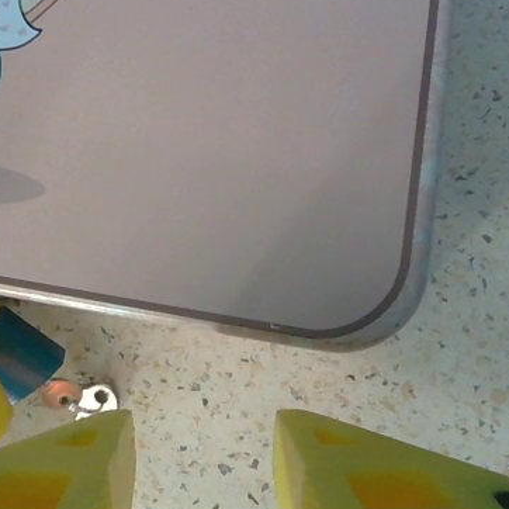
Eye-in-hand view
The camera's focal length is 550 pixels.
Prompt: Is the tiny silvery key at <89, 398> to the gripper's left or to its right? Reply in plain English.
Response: Relative to my fingers, the tiny silvery key at <89, 398> is on my left.

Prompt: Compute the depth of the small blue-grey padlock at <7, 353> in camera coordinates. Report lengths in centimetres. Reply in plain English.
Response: As far as I can tell, the small blue-grey padlock at <7, 353> is 16.6 centimetres from the camera.

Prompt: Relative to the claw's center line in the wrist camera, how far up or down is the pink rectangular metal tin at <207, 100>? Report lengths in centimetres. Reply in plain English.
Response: In the end effector frame, the vertical misalignment between the approach axis and the pink rectangular metal tin at <207, 100> is 4.5 centimetres up.

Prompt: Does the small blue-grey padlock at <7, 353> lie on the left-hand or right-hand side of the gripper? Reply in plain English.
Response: For alignment with the small blue-grey padlock at <7, 353>, the direction of travel is left.

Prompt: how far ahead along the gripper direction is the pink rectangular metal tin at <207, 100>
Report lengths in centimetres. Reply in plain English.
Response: Ignoring sideways offset, the pink rectangular metal tin at <207, 100> is ahead of the fingertips along the gripper's axis by 5.3 centimetres.

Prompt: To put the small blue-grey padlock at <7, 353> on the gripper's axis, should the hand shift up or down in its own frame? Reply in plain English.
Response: To aim directly at the small blue-grey padlock at <7, 353>, the end effector must shift, in its own frame, down.

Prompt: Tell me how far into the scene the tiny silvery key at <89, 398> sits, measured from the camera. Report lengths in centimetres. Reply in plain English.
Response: The distance from the camera to the tiny silvery key at <89, 398> is 19.1 centimetres.

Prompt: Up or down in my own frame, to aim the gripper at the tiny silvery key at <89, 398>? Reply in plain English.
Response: For pointing at the tiny silvery key at <89, 398>, the required vertical shift in the end effector's frame is down.

